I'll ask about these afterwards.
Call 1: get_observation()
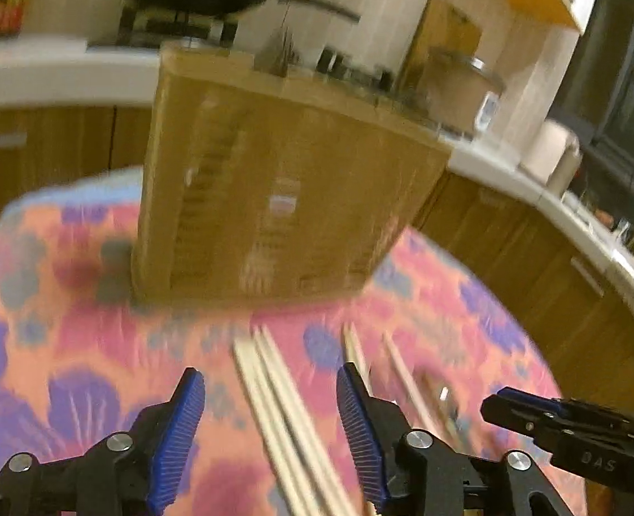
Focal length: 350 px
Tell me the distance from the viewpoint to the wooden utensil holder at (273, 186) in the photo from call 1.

6.8 inches

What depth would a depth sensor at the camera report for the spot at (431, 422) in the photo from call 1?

8.4 inches

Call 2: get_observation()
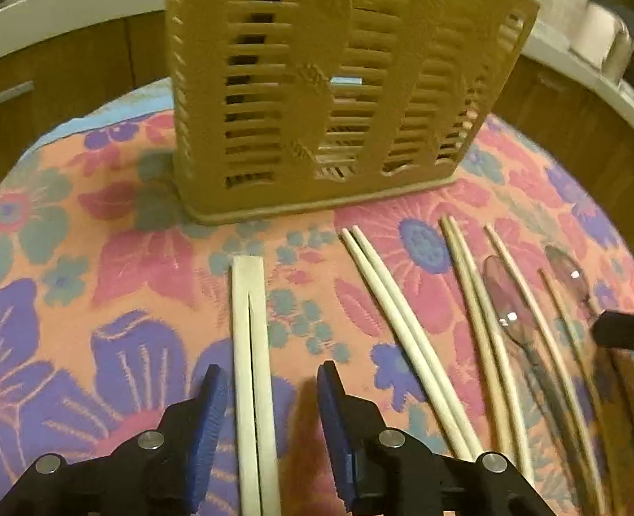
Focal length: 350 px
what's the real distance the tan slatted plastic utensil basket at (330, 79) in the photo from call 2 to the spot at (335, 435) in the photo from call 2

5.0 inches

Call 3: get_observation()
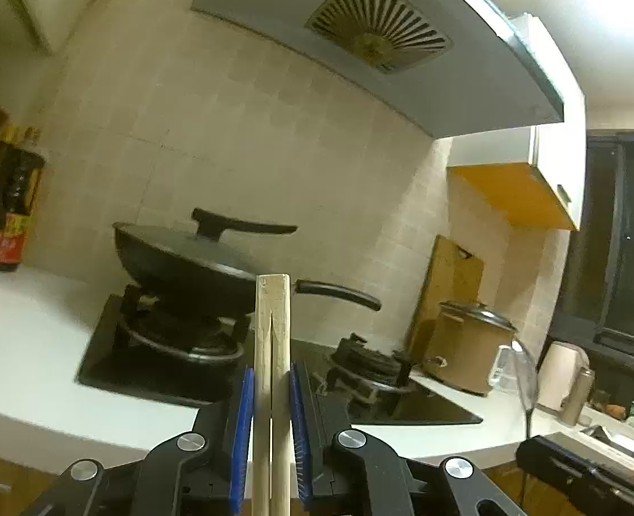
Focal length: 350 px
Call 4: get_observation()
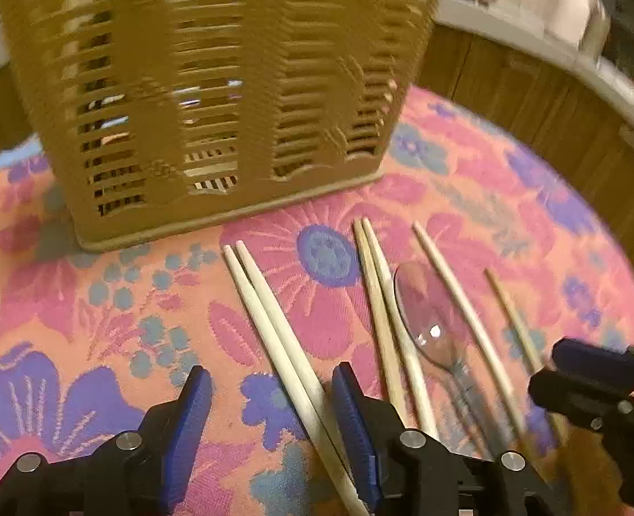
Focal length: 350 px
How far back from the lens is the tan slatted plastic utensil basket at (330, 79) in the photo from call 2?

5.0 inches

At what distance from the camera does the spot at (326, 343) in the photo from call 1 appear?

9.2 inches

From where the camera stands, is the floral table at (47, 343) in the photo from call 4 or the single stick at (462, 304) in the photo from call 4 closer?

the floral table

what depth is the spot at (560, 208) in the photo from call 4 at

10.0 inches

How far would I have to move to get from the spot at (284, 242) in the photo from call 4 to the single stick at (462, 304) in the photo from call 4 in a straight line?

3.7 inches

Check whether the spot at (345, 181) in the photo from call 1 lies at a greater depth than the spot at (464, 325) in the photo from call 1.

no

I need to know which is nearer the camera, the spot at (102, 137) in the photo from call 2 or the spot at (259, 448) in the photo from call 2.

the spot at (259, 448) in the photo from call 2

